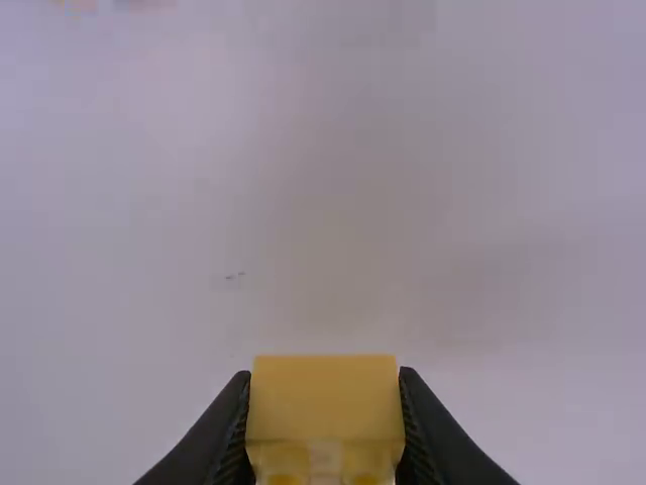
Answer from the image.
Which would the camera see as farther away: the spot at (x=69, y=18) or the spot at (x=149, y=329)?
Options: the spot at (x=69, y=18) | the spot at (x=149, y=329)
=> the spot at (x=149, y=329)
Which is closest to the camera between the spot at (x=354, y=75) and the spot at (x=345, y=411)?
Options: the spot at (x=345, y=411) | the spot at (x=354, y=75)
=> the spot at (x=345, y=411)
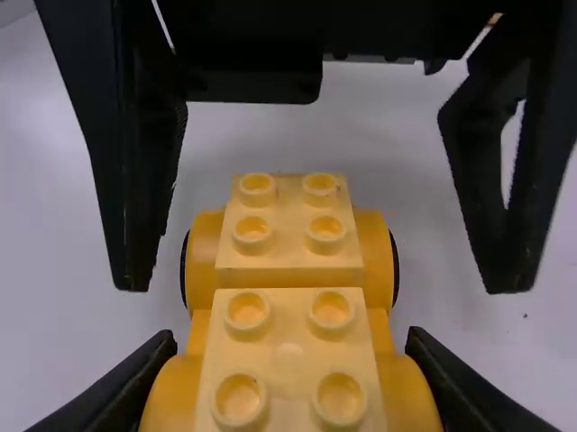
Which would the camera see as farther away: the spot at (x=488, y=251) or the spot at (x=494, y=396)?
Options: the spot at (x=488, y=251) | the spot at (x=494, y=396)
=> the spot at (x=488, y=251)
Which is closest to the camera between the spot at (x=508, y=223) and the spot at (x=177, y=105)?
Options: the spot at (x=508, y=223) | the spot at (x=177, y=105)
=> the spot at (x=508, y=223)
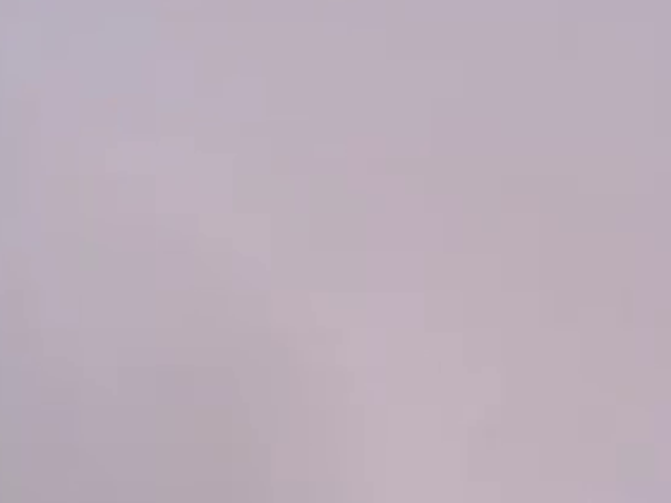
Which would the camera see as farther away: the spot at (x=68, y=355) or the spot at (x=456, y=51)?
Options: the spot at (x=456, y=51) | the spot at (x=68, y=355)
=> the spot at (x=456, y=51)
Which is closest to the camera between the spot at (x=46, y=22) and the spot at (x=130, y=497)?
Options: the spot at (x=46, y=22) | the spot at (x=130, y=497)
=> the spot at (x=130, y=497)
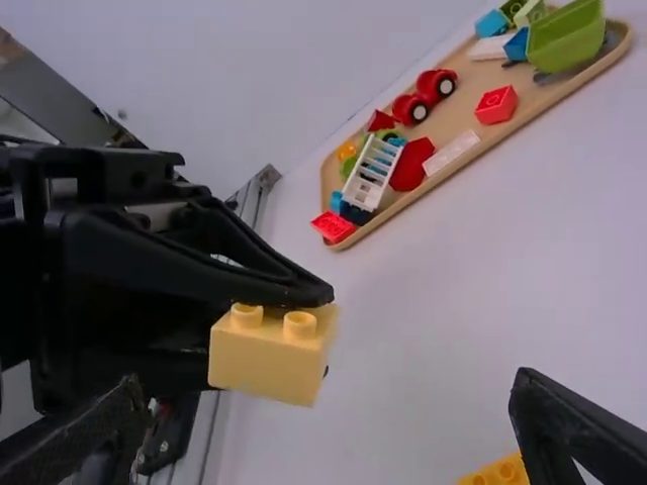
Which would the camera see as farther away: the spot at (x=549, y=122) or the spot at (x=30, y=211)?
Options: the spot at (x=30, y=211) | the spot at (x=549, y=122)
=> the spot at (x=549, y=122)
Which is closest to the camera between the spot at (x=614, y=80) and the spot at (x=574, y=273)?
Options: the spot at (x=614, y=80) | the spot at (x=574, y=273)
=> the spot at (x=574, y=273)
